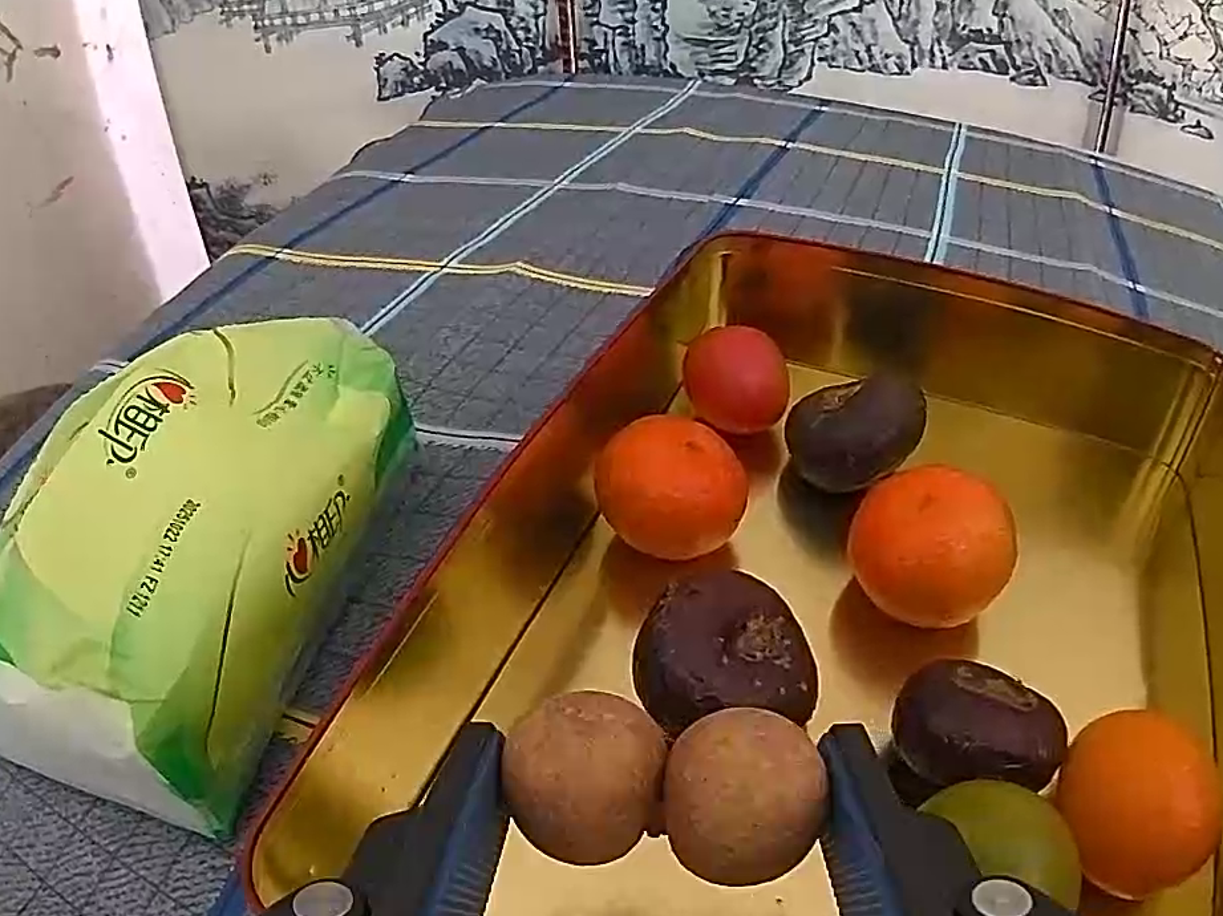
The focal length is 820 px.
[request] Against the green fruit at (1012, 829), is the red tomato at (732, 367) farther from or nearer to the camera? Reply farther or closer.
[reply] farther
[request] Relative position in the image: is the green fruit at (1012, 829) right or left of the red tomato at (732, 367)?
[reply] right
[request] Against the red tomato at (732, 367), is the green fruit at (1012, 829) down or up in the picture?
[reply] down
